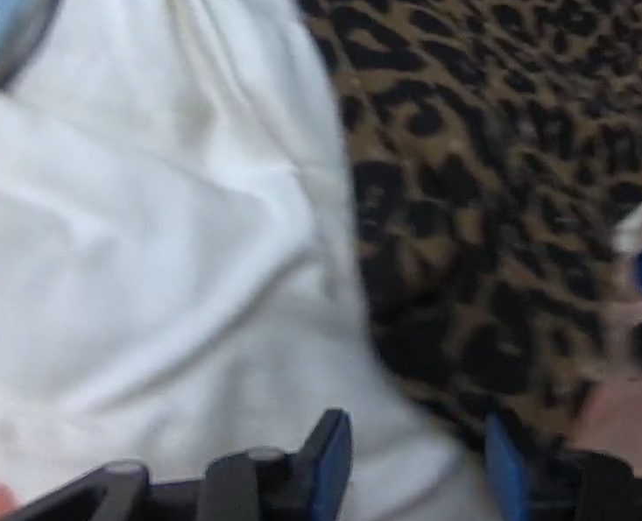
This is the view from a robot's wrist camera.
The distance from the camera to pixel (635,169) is 11.4 inches.
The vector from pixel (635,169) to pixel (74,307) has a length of 10.1 inches.
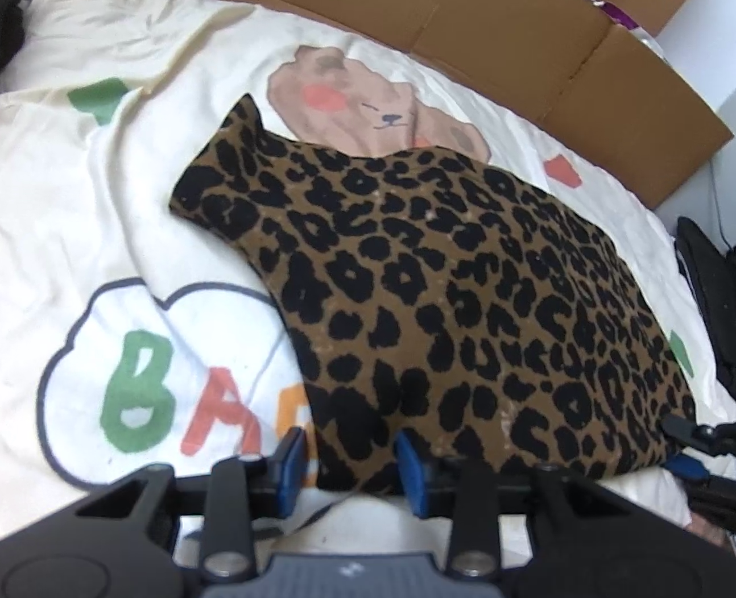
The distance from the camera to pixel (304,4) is 20.8 inches.
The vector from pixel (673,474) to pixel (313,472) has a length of 10.8 inches.
